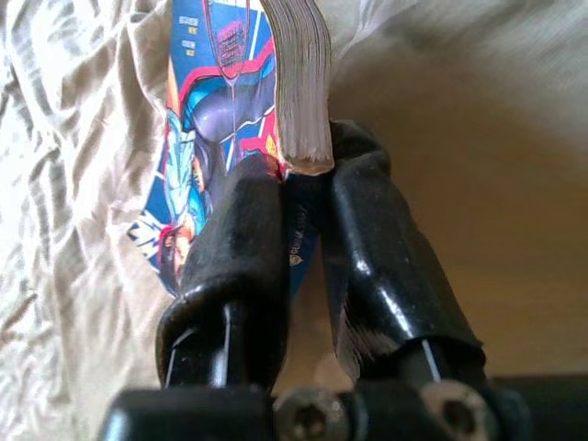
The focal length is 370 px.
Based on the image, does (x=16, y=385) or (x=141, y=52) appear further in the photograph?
(x=16, y=385)

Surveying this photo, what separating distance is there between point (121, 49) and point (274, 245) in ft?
0.930

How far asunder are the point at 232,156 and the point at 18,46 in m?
0.406

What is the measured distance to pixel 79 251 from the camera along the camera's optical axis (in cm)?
31.7

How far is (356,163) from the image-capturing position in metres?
0.071

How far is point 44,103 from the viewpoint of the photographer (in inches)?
14.11

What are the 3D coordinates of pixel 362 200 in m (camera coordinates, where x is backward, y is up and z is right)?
(-0.064, 0.003, 0.012)

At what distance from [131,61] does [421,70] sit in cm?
22.2

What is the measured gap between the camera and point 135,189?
27.0cm

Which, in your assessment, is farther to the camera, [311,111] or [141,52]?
[141,52]

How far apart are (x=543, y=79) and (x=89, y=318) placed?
0.340m

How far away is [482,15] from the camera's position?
118mm

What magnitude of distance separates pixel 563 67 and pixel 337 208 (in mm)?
94

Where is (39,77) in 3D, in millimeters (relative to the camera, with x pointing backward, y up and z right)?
(-367, 142, -252)

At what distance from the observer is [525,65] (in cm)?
11.2

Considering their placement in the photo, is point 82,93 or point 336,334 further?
point 82,93

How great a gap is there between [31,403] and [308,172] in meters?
0.441

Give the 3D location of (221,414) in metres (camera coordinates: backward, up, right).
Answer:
(-0.049, -0.027, -0.009)

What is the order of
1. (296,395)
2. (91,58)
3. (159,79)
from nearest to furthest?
(296,395)
(159,79)
(91,58)

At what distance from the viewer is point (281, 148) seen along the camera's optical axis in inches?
2.79

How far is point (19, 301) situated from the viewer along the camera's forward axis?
0.387 m

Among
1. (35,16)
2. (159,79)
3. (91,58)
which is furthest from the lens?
(35,16)

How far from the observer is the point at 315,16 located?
82 mm
